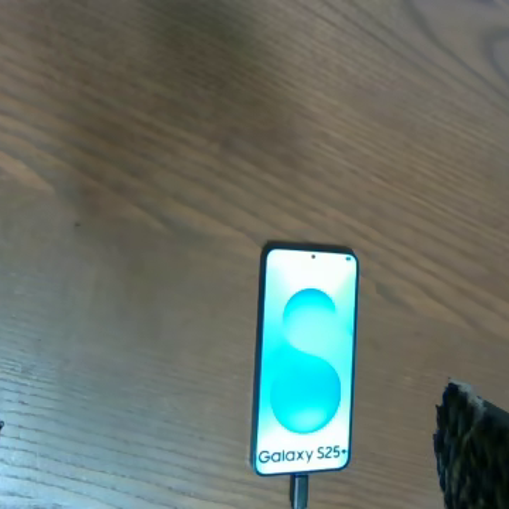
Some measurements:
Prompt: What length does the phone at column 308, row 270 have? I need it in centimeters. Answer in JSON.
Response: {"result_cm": 15.9}

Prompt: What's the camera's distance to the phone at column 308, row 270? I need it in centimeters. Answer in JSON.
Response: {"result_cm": 32.4}

